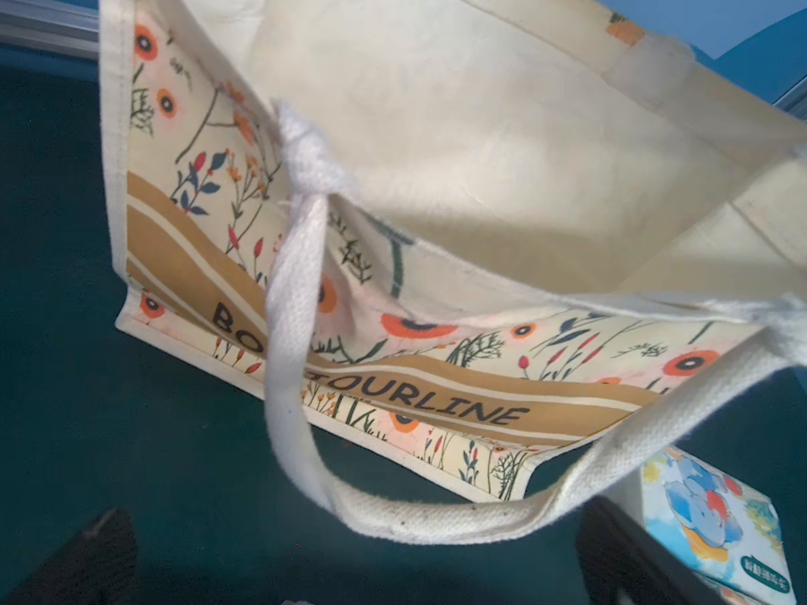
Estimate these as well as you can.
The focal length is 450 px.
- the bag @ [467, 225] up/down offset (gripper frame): Down: 0.058 meters.
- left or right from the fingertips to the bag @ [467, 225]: Right.
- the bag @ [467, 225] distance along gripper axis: 0.245 meters.
